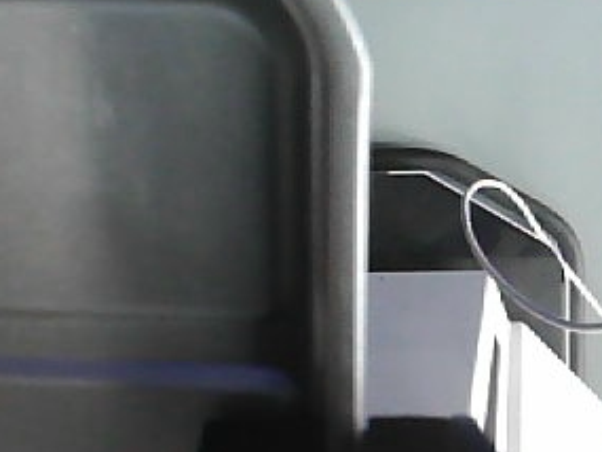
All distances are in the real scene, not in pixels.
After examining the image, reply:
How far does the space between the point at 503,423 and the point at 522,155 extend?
0.903 ft

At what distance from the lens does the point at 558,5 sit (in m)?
0.934

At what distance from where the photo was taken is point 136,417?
0.415 feet

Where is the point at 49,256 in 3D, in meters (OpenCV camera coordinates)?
(-0.029, 0.004, 0.121)

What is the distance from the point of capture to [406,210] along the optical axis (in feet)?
3.350

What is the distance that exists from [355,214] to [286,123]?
0.013 m

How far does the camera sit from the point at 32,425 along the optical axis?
0.433 ft

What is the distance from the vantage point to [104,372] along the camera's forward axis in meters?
0.125

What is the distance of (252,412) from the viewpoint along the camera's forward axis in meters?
0.123

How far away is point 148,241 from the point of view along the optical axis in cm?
11.7

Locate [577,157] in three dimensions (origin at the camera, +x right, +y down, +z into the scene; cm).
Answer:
(24.5, -6.1, 91.8)

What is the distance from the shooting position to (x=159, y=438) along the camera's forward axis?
0.126 m

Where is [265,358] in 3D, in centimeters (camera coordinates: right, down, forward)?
(-0.4, 1.5, 11.9)

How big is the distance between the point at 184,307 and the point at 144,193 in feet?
0.046

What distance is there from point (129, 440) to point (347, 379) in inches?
1.10

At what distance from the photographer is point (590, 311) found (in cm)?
99.5

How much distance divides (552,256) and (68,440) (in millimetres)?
861
